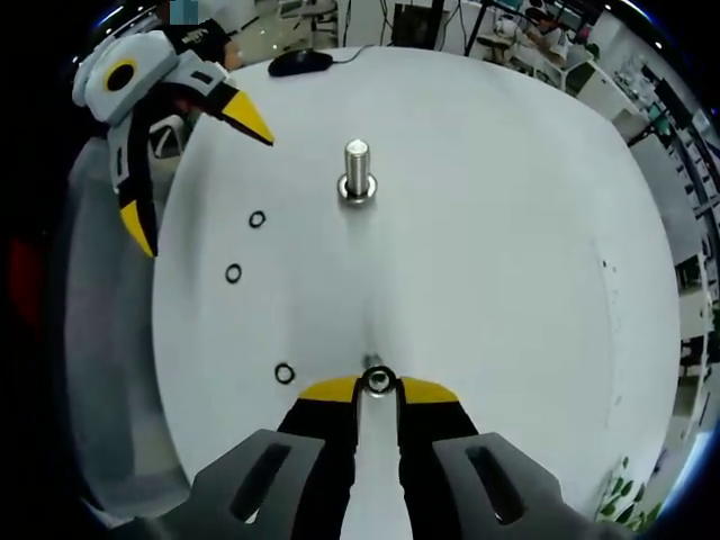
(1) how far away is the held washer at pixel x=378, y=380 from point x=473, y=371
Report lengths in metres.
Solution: Around 0.107 metres, point to point.
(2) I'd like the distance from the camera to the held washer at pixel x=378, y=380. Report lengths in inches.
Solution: 5.0 inches from the camera.
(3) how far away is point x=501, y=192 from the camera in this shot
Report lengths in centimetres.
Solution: It's 23.0 centimetres away.
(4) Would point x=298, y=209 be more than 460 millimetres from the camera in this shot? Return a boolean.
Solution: False
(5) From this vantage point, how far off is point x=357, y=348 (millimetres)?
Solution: Close to 188 millimetres.
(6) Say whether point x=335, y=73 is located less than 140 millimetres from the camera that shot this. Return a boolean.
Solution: False
